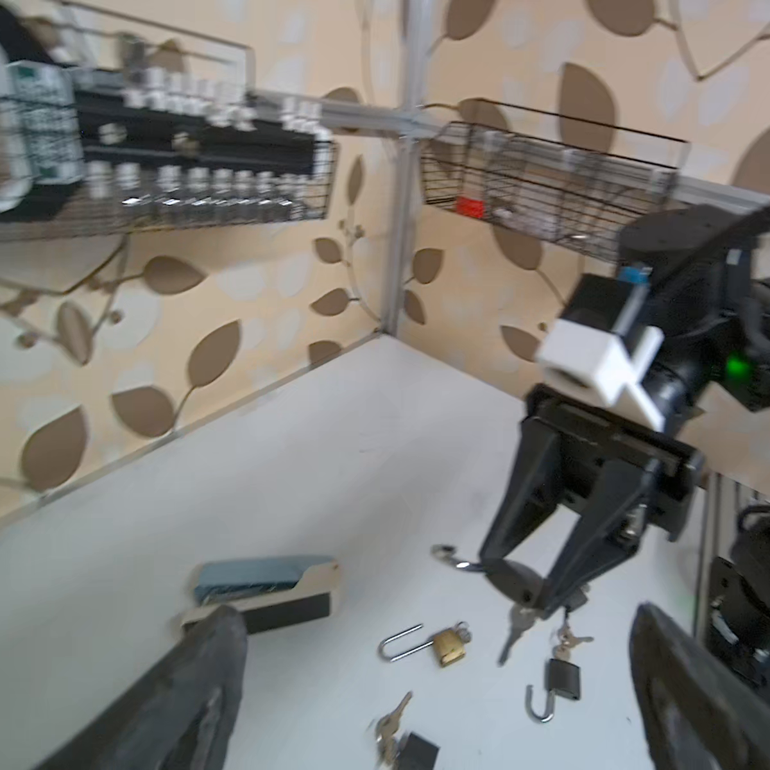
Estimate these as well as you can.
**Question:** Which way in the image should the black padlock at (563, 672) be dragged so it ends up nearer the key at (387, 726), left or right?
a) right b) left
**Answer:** b) left

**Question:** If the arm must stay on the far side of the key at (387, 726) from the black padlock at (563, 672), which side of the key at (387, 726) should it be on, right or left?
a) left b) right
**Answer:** a) left

